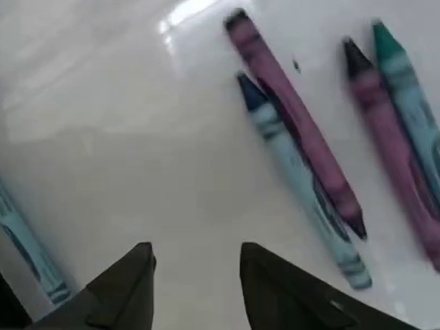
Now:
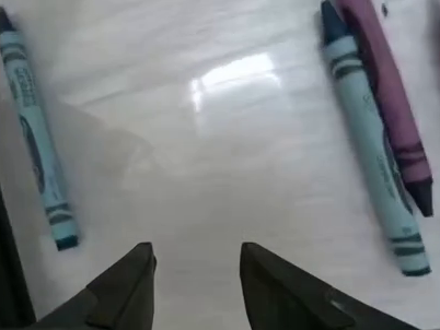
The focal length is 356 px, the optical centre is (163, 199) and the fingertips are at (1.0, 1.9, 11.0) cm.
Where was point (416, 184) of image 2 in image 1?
[349, 216]
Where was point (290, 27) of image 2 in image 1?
[217, 100]
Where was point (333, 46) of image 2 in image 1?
[256, 113]
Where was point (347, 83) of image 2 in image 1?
[275, 145]
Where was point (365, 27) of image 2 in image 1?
[279, 95]
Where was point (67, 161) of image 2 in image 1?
[52, 244]
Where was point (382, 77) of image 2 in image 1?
[304, 135]
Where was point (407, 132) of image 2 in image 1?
[334, 177]
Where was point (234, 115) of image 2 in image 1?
[184, 181]
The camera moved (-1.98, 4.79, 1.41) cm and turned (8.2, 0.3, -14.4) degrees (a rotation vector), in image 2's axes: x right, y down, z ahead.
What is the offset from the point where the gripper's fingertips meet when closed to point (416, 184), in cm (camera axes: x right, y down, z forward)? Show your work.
Match in image 1: (349, 216)
Lens distortion: small
Without the rotation = (349, 216) rotated by (-8.2, -0.3, 14.4) degrees = (335, 314)
Shift in y = 314 - 184 = 130 px
Pixels from centre = 314 - 199 = 115 px
Depth = (focal length * move down - pixels from centre * move ahead) / shift = (356 * 4.79 - 115 * 1.41) / 130 = (1705.24 - 162.15) / 130 = 1543.09 / 130 = 11.9 cm
Right of the camera = (x - centre x) * depth / focal length = (416 - 163) * 11.9 / 356 = 8.5 cm
Down from the camera = (y - centre y) * depth / focal length = (184 - 199) * 11.9 / 356 = -0.5 cm
Offset = (right, down, depth) - fingertips = (8.5, -0.5, 11.9) - (1.0, 1.9, 11.0) = (7.5, -2.4, 0.9) cm
Between the fingers? no
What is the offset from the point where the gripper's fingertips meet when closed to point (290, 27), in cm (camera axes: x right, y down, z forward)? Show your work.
Match in image 1: (217, 100)
Lens distortion: small
Without the rotation = (217, 100) rotated by (-8.2, -0.3, 14.4) degrees = (230, 168)
Shift in y = 168 - 27 = 141 px
Pixels from centre = 168 - 199 = -31 px
Depth = (focal length * move down - pixels from centre * move ahead) / shift = (356 * 4.79 - (-31) * 1.41) / 141 = (1705.24 - (-43.71)) / 141 = 1748.95 / 141 = 12.4 cm
Right of the camera = (x - centre x) * depth / focal length = (290 - 163) * 12.4 / 356 = 4.4 cm
Down from the camera = (y - centre y) * depth / focal length = (27 - 199) * 12.4 / 356 = -6.0 cm
Offset = (right, down, depth) - fingertips = (4.4, -6.0, 12.4) - (1.0, 1.9, 11.0) = (3.4, -7.9, 1.4) cm
Between the fingers? no
